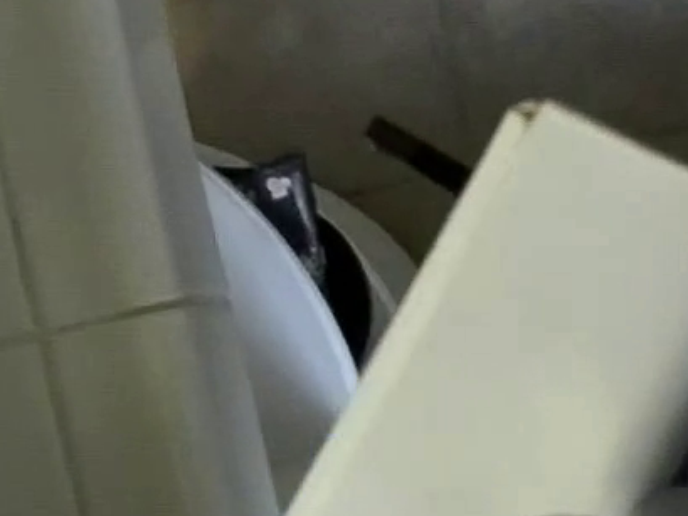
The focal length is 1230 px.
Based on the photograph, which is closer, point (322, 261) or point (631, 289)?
point (631, 289)

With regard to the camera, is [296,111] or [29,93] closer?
[29,93]

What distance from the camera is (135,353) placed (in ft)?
1.54

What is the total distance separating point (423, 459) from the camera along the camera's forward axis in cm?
16.3

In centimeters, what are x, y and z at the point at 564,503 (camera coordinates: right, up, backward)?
(2.8, -3.2, -15.6)

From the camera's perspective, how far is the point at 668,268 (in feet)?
0.51

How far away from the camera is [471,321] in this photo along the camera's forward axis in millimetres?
163

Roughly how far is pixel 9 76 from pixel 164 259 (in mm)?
89

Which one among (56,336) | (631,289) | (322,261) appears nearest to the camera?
(631,289)

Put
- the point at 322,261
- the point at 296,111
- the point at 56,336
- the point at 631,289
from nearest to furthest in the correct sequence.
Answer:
the point at 631,289 < the point at 56,336 < the point at 322,261 < the point at 296,111

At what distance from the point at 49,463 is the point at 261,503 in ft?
0.26

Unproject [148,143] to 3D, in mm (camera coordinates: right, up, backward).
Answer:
(-71, 42, -478)

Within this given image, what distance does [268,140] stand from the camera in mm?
1396

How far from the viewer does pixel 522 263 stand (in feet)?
0.53

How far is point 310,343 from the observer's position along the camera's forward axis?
2.374 feet

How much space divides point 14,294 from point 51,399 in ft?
0.14

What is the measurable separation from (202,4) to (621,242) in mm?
1298

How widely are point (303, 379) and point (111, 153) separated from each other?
0.26m

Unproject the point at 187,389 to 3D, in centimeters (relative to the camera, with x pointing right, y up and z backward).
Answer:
(-5.6, -4.9, -46.6)

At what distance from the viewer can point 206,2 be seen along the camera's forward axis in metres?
1.41

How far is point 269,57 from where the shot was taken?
139.6cm

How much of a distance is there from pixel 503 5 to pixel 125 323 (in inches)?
37.56

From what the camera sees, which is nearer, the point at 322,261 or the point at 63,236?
the point at 63,236
